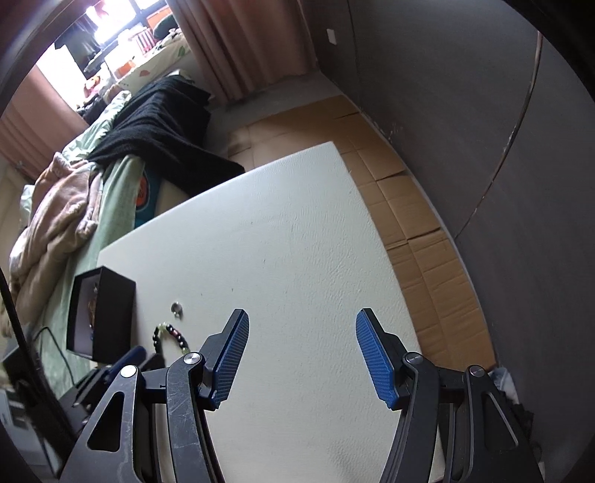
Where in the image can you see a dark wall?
(483, 111)

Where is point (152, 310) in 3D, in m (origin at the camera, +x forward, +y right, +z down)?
(0.221, -0.172, 0.064)

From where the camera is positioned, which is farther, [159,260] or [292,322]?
[159,260]

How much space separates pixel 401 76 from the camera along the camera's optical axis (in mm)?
475

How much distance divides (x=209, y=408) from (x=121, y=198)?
0.561 m

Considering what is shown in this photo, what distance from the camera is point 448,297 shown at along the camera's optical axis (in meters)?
0.525

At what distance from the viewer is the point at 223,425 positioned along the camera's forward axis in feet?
0.503

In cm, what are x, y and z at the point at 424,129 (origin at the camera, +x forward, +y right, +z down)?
(51.8, 35.5, -36.1)

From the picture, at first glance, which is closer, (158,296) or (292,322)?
(292,322)

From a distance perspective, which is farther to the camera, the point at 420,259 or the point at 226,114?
the point at 226,114

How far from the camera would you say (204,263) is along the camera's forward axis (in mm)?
225

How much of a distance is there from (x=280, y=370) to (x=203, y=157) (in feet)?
2.546

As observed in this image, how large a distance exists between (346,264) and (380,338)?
0.328 feet

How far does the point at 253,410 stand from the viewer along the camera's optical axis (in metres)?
0.155

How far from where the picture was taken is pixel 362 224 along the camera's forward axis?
7.63 inches

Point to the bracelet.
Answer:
(171,332)

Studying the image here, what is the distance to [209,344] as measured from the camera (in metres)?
0.086

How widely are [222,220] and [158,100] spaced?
2.809 ft

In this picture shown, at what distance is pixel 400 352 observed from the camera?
8.0 centimetres
